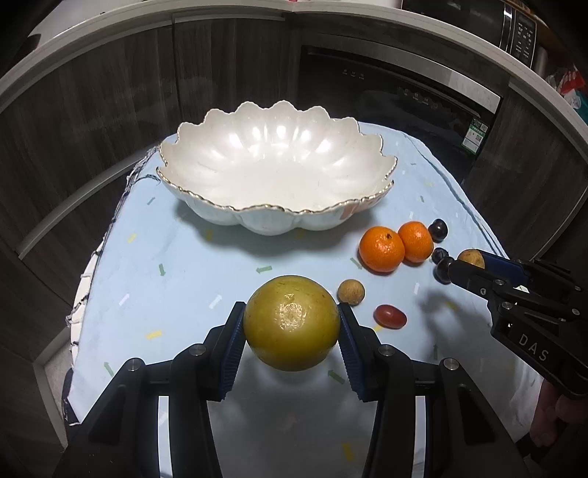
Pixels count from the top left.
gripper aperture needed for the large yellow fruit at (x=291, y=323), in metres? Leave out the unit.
0.044

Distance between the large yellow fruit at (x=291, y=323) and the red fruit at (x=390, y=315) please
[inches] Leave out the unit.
4.7

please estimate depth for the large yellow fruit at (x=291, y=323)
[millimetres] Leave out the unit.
88

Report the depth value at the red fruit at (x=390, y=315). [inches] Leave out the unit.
6.7

